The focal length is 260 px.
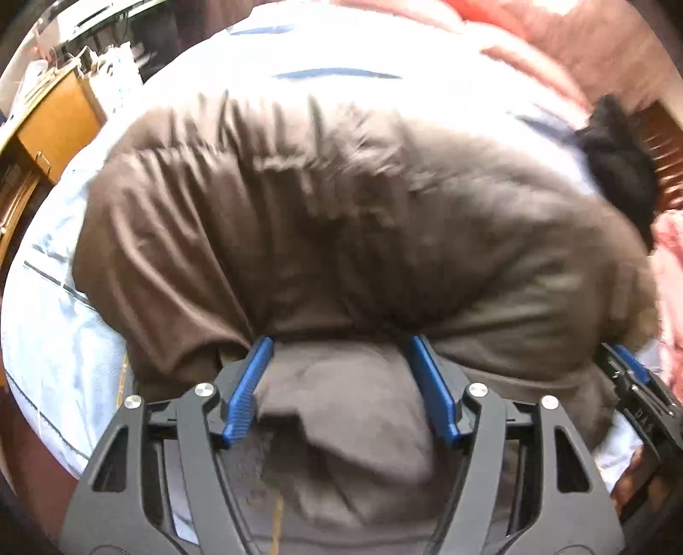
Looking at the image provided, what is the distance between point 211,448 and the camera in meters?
0.051

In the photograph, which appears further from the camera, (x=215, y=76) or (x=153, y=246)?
(x=215, y=76)

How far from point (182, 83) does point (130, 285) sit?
44.4 cm

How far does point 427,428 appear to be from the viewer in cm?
8.6

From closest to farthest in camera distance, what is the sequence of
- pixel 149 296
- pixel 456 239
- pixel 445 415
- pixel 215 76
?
pixel 445 415
pixel 149 296
pixel 456 239
pixel 215 76

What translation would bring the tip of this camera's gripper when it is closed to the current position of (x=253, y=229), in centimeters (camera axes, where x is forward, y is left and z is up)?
(-1.5, 4.0, 5.5)

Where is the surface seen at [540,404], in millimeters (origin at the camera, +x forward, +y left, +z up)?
(60, -66, -44)

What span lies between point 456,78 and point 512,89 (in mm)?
256

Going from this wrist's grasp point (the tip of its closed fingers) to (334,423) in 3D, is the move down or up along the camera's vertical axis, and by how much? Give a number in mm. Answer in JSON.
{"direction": "down", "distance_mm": 21}

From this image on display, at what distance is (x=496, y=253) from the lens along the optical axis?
11.4cm

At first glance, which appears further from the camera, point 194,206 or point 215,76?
point 215,76

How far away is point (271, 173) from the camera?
0.111 meters

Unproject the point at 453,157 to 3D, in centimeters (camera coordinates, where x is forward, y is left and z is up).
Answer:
(11.8, -5.8, 6.0)

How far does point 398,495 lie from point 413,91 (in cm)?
49.0

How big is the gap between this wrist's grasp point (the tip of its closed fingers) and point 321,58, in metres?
0.485

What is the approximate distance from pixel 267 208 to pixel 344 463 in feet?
0.367

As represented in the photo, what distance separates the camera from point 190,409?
63mm

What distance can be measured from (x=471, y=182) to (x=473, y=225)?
0.022 meters

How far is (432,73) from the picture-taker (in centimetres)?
40.1

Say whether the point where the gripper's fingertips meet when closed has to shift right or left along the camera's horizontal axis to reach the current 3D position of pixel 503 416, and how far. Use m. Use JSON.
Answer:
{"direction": "right", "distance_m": 0.049}

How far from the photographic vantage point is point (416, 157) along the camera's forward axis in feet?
0.389

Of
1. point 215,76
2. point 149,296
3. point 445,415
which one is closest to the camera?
point 445,415

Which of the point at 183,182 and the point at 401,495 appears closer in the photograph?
the point at 401,495

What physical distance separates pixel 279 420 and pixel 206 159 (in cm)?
11.7

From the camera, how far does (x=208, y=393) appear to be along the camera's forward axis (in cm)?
7.1

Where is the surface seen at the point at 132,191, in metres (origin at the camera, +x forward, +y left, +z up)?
(0.089, 0.098, 0.038)

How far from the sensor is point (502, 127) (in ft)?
1.213
